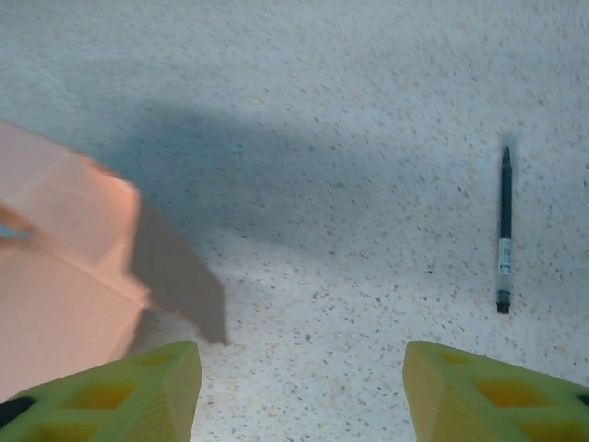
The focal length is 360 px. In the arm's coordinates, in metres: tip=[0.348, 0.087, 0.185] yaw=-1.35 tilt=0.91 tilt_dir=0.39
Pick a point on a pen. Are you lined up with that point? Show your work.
Pen: pixel (503, 266)
Going straight down, the gripper lands at: (354, 377)
Error right in the picture ≈ 0.109 m
Error up in the picture ≈ 0.069 m
Picture right, in the arm's axes = (cos(yaw), sin(yaw)) = (cos(-1.35), sin(-1.35)) = (0.219, -0.976)
Picture up, in the arm's axes = (-sin(yaw), cos(yaw)) = (0.976, 0.219)
Move = error right × picture right + error up × picture up = 0.109 × (0.219, -0.976) + 0.069 × (0.976, 0.219) = (0.091, -0.091) m
New position = tip + move = (0.348, 0.087) + (0.091, -0.091) = (0.439, -0.004) m
Distance to move = √(0.091² + (-0.091)²) = 0.129 m
Lined up (within 0.02 m)? 0.129 ≥ 0.02, so no
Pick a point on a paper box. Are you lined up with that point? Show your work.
Paper box: pixel (86, 285)
Going straight down, the gripper lands at: (354, 377)
Error right in the picture ≈ -0.189 m
Error up in the picture ≈ 0.062 m
Picture right, in the arm's axes = (cos(yaw), sin(yaw)) = (cos(-1.35), sin(-1.35)) = (0.219, -0.976)
Picture up, in the arm's axes = (-sin(yaw), cos(yaw)) = (0.976, 0.219)
Move = error right × picture right + error up × picture up = -0.189 × (0.219, -0.976) + 0.062 × (0.976, 0.219) = (0.019, 0.198) m
New position = tip + move = (0.348, 0.087) + (0.019, 0.198) = (0.367, 0.285) m
Distance to move = √(0.019² + 0.198²) = 0.199 m
Lined up (within 0.02 m)? 0.199 ≥ 0.02, so no
